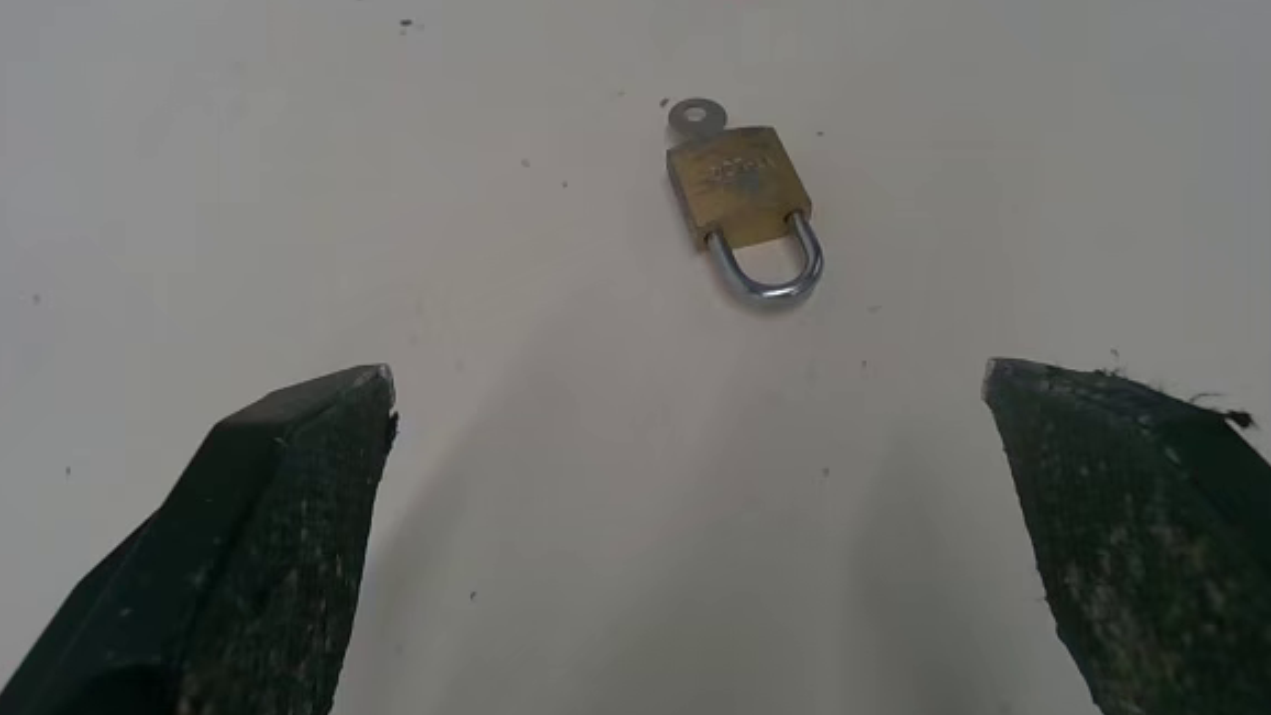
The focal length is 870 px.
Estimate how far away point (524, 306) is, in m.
0.17
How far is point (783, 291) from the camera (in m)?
0.16
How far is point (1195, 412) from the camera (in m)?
0.07
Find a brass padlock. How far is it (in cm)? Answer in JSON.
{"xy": [742, 196], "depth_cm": 17.2}
